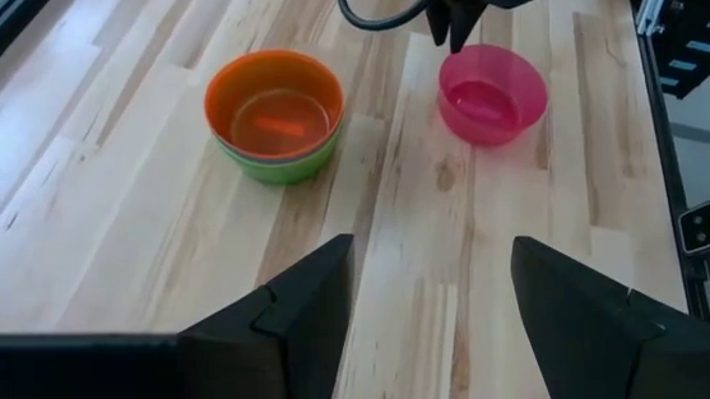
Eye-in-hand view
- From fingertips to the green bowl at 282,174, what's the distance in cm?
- Roughly 28.7 cm
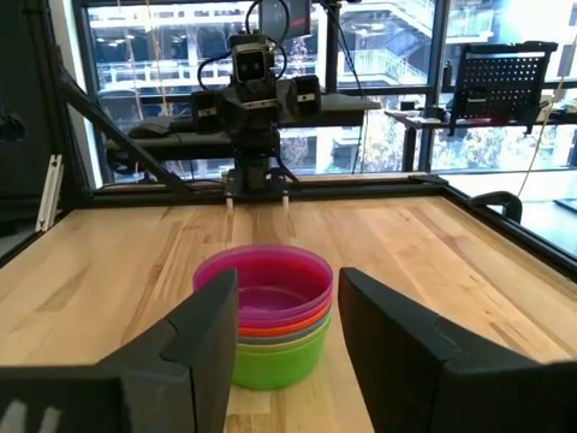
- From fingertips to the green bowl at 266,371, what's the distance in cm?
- Roughly 22.3 cm
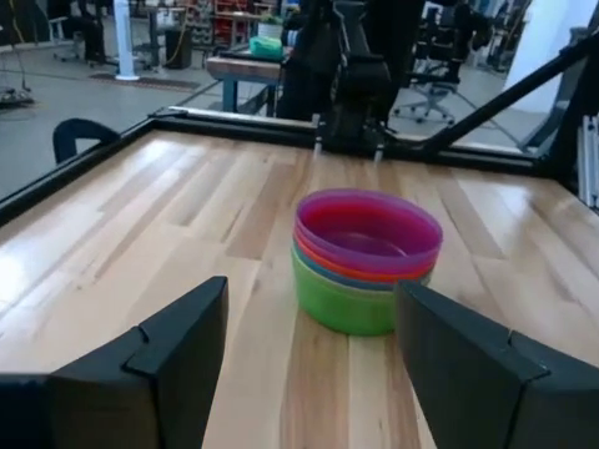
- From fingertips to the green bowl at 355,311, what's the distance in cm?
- Roughly 20.9 cm
